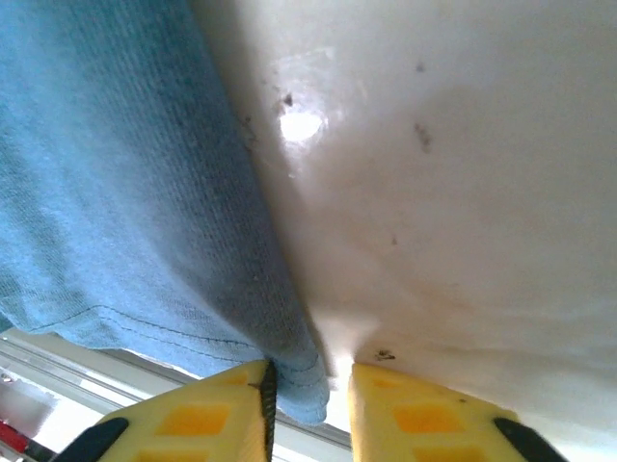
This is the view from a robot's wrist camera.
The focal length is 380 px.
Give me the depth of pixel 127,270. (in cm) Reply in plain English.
The camera is separated from pixel 127,270 by 9.0cm.
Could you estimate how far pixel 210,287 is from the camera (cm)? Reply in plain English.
Looking through the camera, pixel 210,287 is about 7.3cm away.
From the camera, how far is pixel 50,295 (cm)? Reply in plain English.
In camera coordinates, pixel 50,295 has a depth of 11.1cm.
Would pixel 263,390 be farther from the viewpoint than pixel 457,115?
yes
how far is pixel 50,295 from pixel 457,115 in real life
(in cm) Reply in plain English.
The segment joining pixel 457,115 and pixel 50,295 has a length of 12.0cm.
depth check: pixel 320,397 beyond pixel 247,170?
yes
